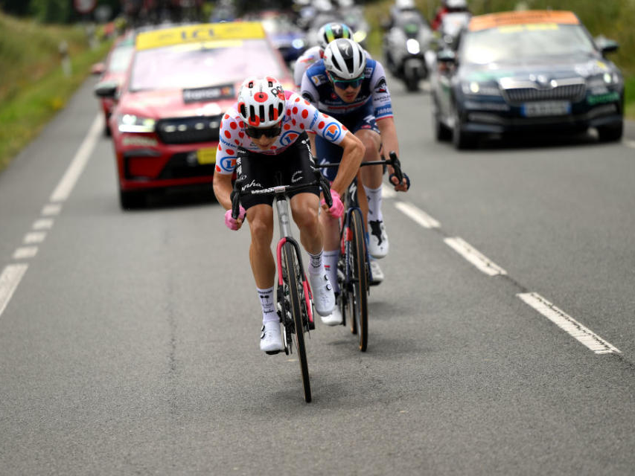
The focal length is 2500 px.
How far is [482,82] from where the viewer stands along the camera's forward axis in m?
32.5

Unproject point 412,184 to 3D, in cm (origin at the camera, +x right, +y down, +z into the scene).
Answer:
(107, -60, 2814)

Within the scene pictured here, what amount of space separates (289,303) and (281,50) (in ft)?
51.3

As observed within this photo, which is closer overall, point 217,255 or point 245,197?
point 245,197

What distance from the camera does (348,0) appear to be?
3069 inches

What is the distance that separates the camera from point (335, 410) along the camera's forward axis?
12102mm

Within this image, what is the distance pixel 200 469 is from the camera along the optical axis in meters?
10.6

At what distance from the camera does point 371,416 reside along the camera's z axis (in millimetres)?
11790

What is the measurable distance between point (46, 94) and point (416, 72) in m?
12.9

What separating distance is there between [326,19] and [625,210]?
4381 cm

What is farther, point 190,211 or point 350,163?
point 190,211

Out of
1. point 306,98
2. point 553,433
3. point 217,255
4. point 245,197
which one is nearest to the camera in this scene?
point 553,433

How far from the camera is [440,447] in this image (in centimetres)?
1070

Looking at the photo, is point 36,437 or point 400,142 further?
point 400,142

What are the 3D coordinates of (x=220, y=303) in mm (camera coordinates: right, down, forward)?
(-691, 465, 17810)

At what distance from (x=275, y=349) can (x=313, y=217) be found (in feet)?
2.34

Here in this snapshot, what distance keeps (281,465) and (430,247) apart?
1050cm

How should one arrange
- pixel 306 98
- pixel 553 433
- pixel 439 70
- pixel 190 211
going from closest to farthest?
pixel 553 433
pixel 306 98
pixel 190 211
pixel 439 70

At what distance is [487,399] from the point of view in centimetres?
1203

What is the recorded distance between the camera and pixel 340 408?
39.8 feet

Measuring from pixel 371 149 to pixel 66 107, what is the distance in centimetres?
4527

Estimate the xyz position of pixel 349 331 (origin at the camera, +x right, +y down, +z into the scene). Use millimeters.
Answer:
(202, 588, 15712)

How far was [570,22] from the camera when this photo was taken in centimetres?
3536
